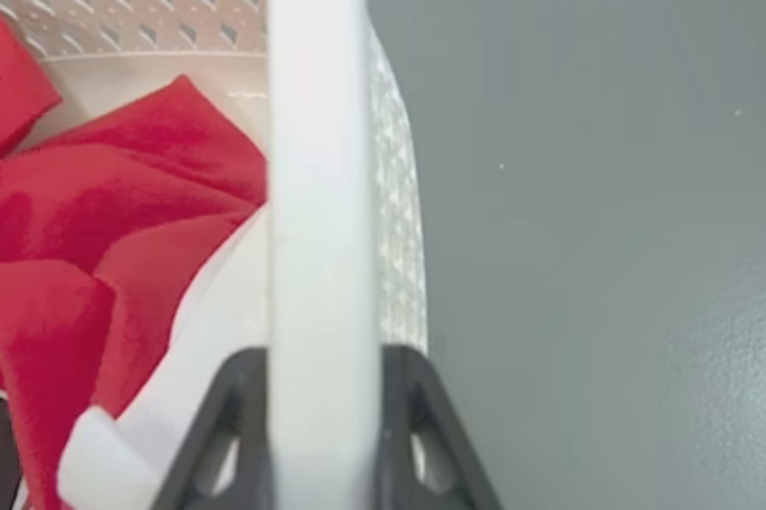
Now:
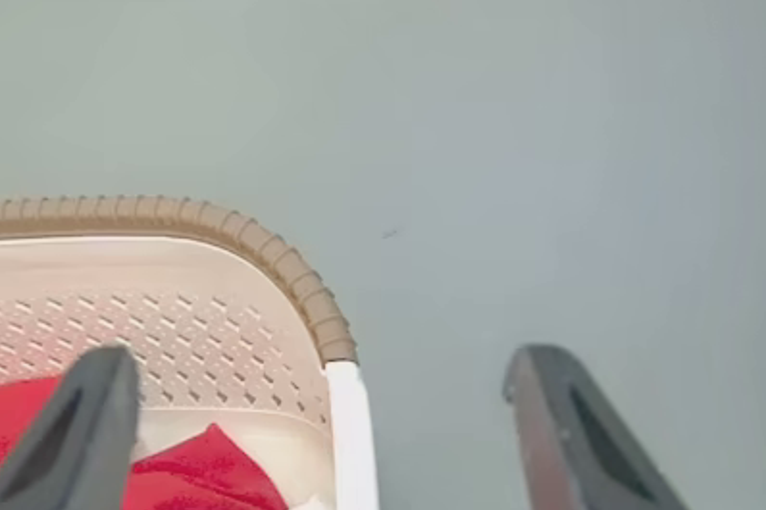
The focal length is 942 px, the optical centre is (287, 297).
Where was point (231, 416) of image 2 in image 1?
[206, 63]
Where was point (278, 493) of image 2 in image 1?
[272, 181]
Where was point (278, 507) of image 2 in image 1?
[269, 200]
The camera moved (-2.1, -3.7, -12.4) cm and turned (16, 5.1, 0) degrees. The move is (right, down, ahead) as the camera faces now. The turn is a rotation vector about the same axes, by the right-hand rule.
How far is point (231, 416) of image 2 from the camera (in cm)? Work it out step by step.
In image 1: (206, 63)
Lens distortion: small
Corrected for the turn = (206, 63) rotated by (-16, -5.1, 0) degrees = (124, 330)
Disparity in x = 124 - 231 = -107 px
Pixels from centre = 124 - 287 = -163 px
Depth = (focal length × move right - pixels from centre × move ahead) / disparity = (942 × (-2.1) - (-163) × (-12.4)) / (-107) = (-1978.2 - 2021.2) / (-107) = -3999.4 / (-107) = 37.4 cm
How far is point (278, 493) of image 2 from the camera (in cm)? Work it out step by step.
In image 1: (272, 181)
Lens distortion: small
Corrected for the turn = (272, 181) rotated by (-16, -5.1, 0) degrees = (187, 446)
Disparity in x = 187 - 278 = -91 px
Pixels from centre = 187 - 287 = -100 px
Depth = (focal length × move right - pixels from centre × move ahead) / disparity = (942 × (-2.1) - (-100) × (-12.4)) / (-91) = (-1978.2 - 1240) / (-91) = -3218.2 / (-91) = 35.4 cm
